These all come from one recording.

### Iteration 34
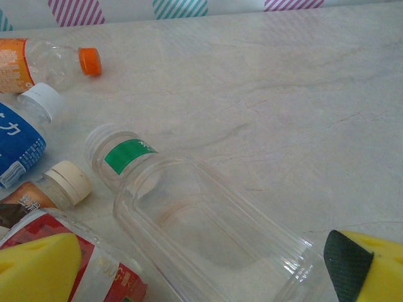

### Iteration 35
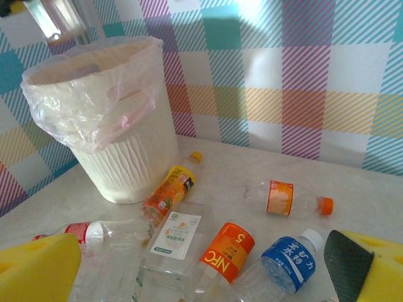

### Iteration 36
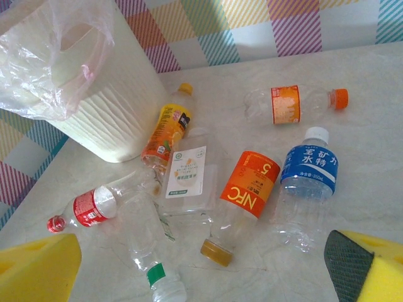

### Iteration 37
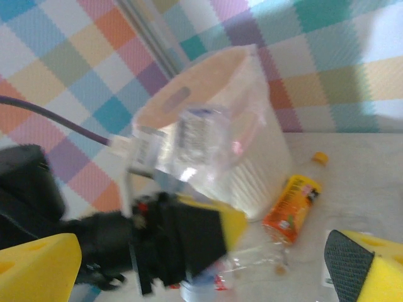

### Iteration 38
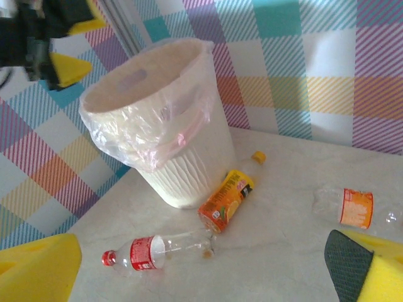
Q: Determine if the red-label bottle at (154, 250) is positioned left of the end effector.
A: yep
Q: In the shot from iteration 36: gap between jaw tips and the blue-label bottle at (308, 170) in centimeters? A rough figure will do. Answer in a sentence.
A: From the fingertips, the distance to the blue-label bottle at (308, 170) comes to 23 centimeters.
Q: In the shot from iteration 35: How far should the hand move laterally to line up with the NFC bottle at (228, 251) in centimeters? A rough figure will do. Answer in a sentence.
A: Measured left/right from the fingertips, the NFC bottle at (228, 251) sits 4 centimeters to the right.
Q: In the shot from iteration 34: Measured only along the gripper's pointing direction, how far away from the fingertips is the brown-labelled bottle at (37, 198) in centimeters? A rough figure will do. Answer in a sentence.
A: The fingertips would draw even with the brown-labelled bottle at (37, 198) after a forward move of 6 centimeters.
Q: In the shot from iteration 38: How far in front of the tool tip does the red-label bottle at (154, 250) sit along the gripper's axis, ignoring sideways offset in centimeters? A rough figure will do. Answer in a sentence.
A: Only counting the approach direction, the red-label bottle at (154, 250) is forward of the fingertip plane by 27 centimeters.
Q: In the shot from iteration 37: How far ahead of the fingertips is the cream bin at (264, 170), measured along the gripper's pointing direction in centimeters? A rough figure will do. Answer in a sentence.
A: The cream bin at (264, 170) lies ahead of the gripper tips, along the gripper axis, by 33 centimeters.
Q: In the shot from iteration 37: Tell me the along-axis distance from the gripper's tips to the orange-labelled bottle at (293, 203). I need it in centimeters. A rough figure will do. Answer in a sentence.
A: Measured along the approach axis, the fingertips are short of the orange-labelled bottle at (293, 203) by 29 centimeters.
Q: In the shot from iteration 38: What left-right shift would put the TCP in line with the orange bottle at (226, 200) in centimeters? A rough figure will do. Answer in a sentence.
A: To line the gripper up with the orange bottle at (226, 200), it needs to move 5 centimeters to the right.
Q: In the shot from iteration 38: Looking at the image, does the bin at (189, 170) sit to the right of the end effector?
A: nope
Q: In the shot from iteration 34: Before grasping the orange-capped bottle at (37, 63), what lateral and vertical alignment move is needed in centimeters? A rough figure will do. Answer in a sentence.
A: To face the orange-capped bottle at (37, 63) head-on, the hand should translate 18 centimeters to the left and 4 centimeters up.
